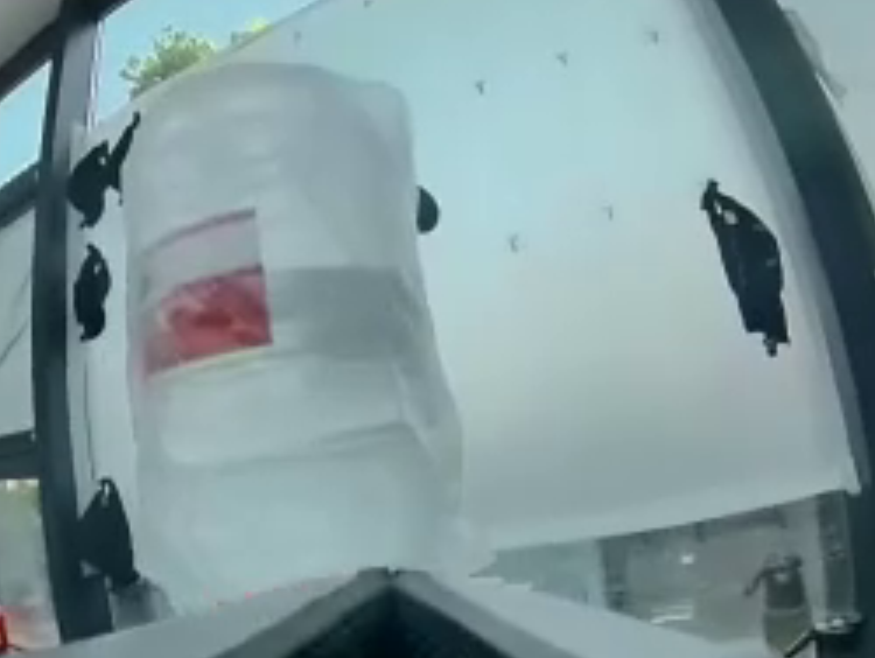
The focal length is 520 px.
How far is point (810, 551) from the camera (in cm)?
67.4
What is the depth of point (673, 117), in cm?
84.1
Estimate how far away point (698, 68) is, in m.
0.830
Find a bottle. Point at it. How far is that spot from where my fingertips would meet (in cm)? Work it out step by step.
Where the fingertips would meet: at (355, 568), depth: about 10.7 cm
Bottle: at (271, 348), depth: about 34.5 cm
Ahead = object depth - fingertip depth = 34.5 - 10.7 = 23.8 cm
Right of the fingertips: about -7.1 cm
Down from the fingertips: about -3.5 cm
Straight-line distance = sqrt(ahead^2 + right^2 + down^2) = sqrt(23.8^2 + (-7.1)^2 + (-3.5)^2) = 25.1 cm
